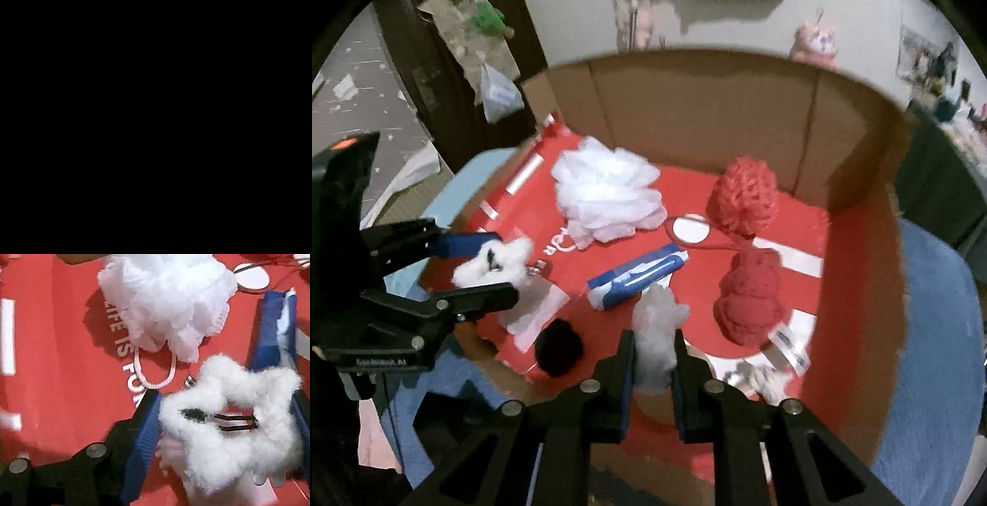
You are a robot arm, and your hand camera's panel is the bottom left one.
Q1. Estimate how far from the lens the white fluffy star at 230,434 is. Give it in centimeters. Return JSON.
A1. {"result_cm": 10.5}

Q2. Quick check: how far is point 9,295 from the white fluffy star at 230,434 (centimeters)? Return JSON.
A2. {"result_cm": 18.0}

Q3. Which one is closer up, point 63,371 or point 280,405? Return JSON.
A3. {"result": "point 280,405"}

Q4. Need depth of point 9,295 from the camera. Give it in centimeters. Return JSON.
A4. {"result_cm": 18.4}

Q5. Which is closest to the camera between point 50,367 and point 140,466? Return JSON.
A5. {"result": "point 140,466"}

